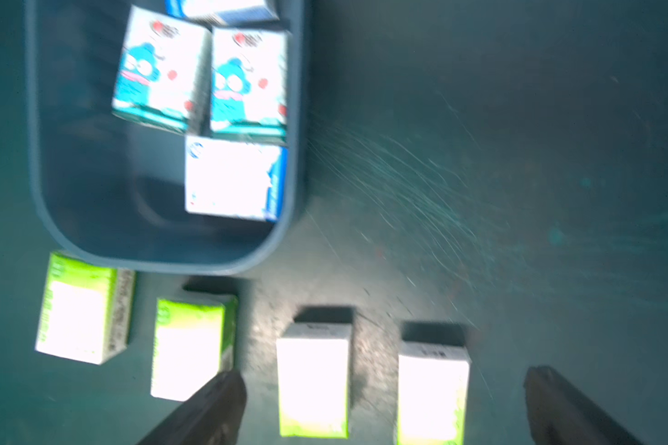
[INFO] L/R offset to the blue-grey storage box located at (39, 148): left: 22 centimeters
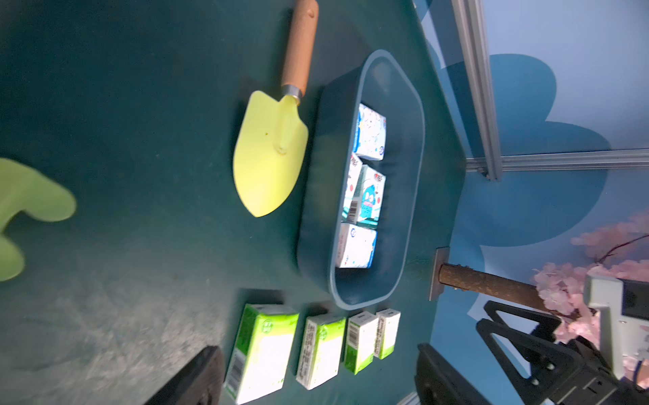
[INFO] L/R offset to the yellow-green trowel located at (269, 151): left: 5 centimeters
